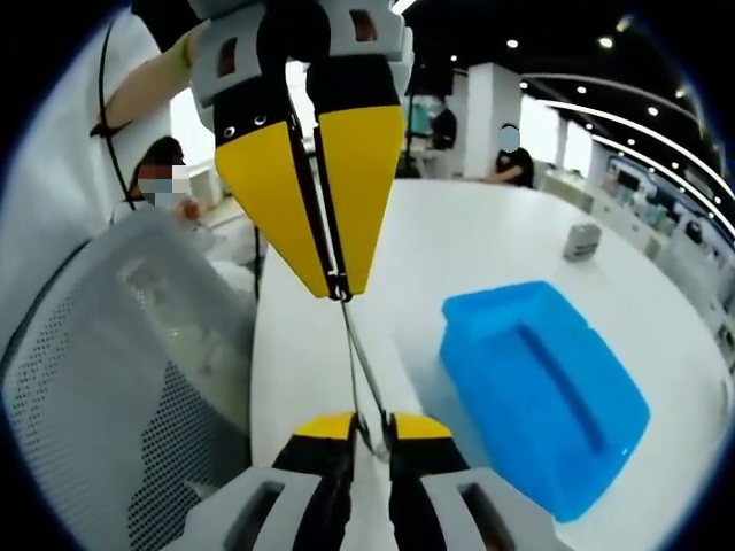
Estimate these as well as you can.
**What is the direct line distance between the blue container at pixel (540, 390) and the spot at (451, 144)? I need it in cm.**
Best guess: 251.7 cm.

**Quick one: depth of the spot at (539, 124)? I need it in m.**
It's roughly 2.954 m from the lens.

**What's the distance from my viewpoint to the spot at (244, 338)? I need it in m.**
Depth: 0.216 m.

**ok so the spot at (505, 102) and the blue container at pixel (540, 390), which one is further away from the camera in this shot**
Probably the spot at (505, 102).

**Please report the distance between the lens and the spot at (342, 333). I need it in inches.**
The spot at (342, 333) sits about 8.4 in away.

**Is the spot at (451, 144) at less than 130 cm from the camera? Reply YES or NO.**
NO

